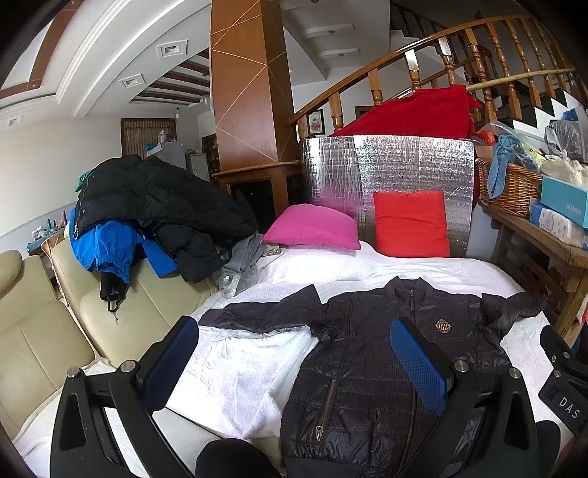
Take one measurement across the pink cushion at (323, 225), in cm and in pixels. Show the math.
Actual size ≈ 37.1 cm
Edges: (274, 222), (357, 228)
Apparent size = √((357 - 274)² + (228 - 222)²) = 83 px
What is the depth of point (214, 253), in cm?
78.9
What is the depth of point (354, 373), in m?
0.420
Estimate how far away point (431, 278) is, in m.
0.736
